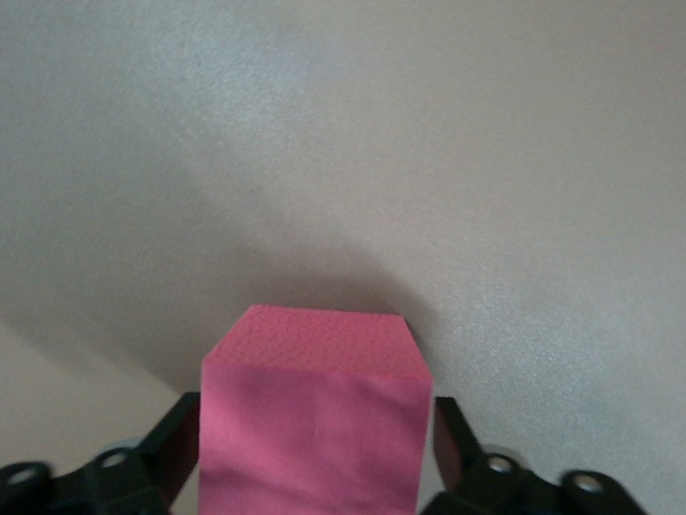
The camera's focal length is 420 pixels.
So how far away from us is the red block seen at [311, 424] in this picture?
Answer:
The red block seen at [311, 424] appears at a camera distance of 10.6 cm.
